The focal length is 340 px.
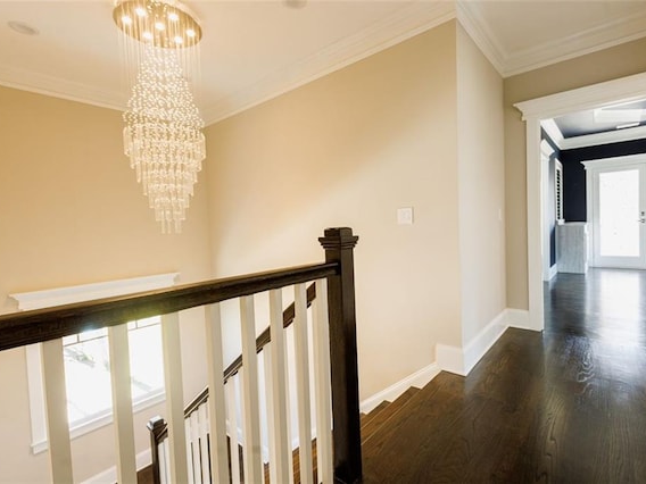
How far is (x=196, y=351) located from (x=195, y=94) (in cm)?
322

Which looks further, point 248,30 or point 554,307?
point 554,307

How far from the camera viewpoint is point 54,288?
11.3 feet

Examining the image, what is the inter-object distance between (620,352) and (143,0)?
428cm

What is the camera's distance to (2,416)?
10.3 ft

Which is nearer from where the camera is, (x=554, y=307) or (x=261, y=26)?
(x=261, y=26)

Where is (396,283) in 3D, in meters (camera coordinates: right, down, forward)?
(0.59, 0.33, 2.71)

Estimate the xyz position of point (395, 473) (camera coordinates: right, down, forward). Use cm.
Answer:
(32, 103, 151)

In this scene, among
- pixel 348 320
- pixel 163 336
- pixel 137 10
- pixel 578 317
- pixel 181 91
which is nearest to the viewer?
pixel 163 336

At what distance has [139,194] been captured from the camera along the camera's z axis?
13.4ft

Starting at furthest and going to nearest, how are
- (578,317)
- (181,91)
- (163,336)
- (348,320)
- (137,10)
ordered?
(578,317), (181,91), (137,10), (348,320), (163,336)

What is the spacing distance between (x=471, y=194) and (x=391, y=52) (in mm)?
1280

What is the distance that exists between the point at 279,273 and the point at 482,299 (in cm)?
212

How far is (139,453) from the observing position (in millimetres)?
4006

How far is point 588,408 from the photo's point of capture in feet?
6.16

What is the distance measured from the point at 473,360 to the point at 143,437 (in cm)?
388

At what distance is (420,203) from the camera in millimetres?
2540

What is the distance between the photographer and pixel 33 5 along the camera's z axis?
2.40m

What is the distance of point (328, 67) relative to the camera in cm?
310

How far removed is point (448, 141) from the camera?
7.78 ft

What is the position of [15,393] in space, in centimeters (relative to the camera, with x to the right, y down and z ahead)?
(-288, 142, 324)

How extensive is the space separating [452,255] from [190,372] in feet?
12.3

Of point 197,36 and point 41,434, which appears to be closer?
point 197,36
